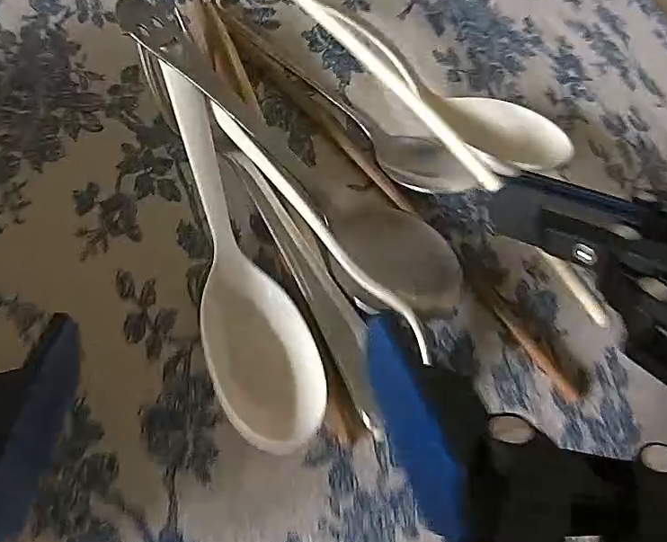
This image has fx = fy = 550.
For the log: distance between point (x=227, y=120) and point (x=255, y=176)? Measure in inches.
0.9 inches.

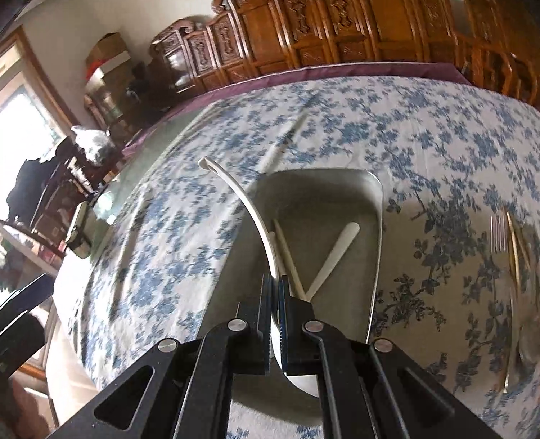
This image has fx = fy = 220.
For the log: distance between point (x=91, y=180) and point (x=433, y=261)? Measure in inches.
68.7 inches.

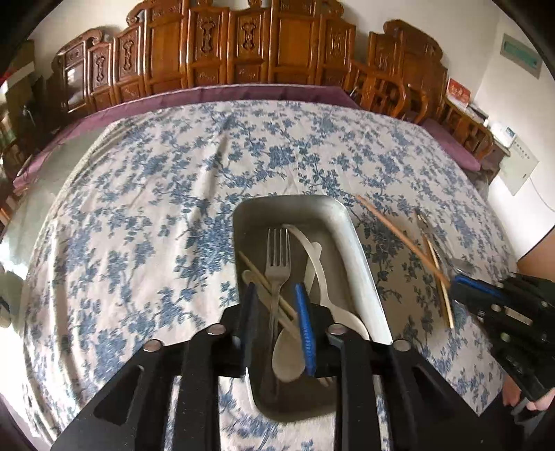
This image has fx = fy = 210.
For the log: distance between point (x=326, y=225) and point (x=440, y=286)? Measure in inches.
7.8 inches.

